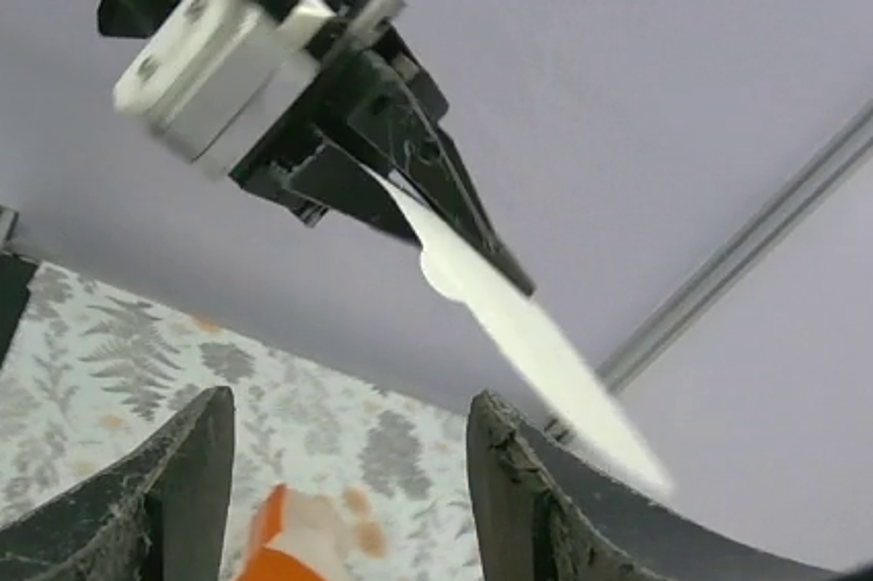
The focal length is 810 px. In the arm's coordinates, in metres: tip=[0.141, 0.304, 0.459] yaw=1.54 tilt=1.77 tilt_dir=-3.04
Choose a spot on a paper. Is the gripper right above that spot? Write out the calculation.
Paper: at (508, 306)
Going straight down, the gripper lands: below the picture
Gap right in the picture ≈ 0.081 m
Gap up in the picture ≈ 0.119 m
Picture right, in the arm's axes = (cos(yaw), sin(yaw)) = (cos(1.54), sin(1.54)) = (0.031, 1.000)
Picture up, in the arm's axes = (-sin(yaw), cos(yaw)) = (-1.000, 0.031)
Move = gap right × picture right + gap up × picture up = 0.081 × (0.031, 1.000) + 0.119 × (-1.000, 0.031) = (-0.116, 0.085) m
Target = tip + move = (0.141, 0.304) + (-0.116, 0.085) = (0.025, 0.389) m
Length of the move = √((-0.116)² + 0.085²) = 0.144 m
Lined up (within 0.02 m)? 0.144 ≥ 0.02, so no
